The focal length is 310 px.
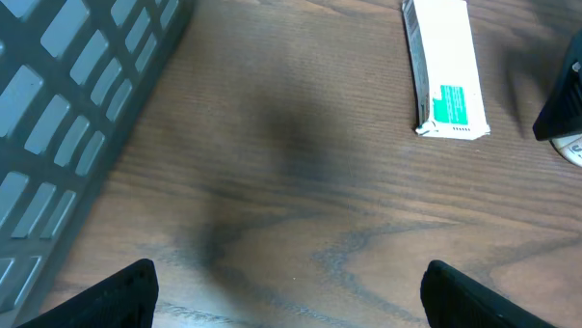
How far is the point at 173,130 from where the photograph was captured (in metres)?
0.232

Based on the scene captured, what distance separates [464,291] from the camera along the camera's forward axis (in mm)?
74

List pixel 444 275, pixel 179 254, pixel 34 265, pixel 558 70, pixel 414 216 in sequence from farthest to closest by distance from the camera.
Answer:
1. pixel 558 70
2. pixel 414 216
3. pixel 179 254
4. pixel 34 265
5. pixel 444 275

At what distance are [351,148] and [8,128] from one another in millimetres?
201

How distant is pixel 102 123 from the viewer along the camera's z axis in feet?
0.567

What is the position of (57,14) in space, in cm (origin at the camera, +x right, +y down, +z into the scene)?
(-8.9, -5.6, 11.7)

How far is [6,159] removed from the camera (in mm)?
117

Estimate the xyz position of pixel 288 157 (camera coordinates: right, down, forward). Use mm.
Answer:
(-2, -5, 237)

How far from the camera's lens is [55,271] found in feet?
0.616

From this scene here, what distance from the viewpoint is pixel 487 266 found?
232 mm

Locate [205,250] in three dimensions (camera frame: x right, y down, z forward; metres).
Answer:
(-0.058, 0.059, 0.212)

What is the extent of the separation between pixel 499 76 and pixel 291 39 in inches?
7.48

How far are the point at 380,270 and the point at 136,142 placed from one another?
19.9cm

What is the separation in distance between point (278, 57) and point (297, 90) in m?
0.033

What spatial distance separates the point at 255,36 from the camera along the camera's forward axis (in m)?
0.265

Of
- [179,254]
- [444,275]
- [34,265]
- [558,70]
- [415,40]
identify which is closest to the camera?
[444,275]

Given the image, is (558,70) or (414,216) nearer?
(414,216)

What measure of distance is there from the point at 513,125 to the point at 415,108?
0.088m

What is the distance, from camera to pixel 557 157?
0.265 meters

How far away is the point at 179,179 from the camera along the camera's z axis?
0.223 meters

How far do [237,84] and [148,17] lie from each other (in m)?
0.082

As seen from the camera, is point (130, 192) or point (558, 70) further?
point (558, 70)
